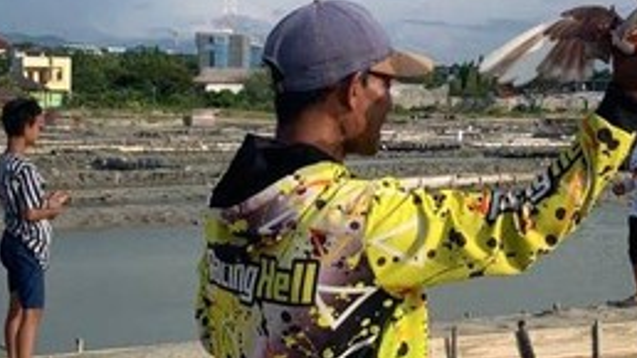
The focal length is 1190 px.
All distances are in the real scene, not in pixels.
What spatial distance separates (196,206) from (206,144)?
67.9ft

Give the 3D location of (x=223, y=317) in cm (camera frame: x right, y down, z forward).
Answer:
(-17, 26, 228)

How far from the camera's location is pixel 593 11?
226 centimetres

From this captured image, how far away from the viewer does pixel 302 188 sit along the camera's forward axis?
6.72ft

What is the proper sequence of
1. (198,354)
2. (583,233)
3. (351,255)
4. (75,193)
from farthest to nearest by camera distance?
(75,193), (583,233), (198,354), (351,255)

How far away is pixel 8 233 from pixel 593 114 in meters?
5.76

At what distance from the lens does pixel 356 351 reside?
2.06 metres

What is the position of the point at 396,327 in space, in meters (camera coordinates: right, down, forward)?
(0.14, 0.26, 2.08)

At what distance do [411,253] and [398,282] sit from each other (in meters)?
0.06

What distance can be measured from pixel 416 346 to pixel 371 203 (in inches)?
11.8

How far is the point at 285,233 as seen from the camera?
2053mm

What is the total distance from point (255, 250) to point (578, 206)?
0.57m

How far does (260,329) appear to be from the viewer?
2131mm

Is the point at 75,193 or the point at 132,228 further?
the point at 75,193

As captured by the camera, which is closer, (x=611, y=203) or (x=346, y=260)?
(x=346, y=260)

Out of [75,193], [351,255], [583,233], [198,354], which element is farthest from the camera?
[75,193]

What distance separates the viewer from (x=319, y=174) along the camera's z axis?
206cm

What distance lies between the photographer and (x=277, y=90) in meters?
2.18

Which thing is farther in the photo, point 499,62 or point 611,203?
point 611,203

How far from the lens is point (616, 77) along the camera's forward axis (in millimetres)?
2095

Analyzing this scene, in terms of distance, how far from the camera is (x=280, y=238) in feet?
6.77

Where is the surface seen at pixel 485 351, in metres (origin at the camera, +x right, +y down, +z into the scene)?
(1.48, 1.54, 10.55)

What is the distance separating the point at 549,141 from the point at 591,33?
54887mm
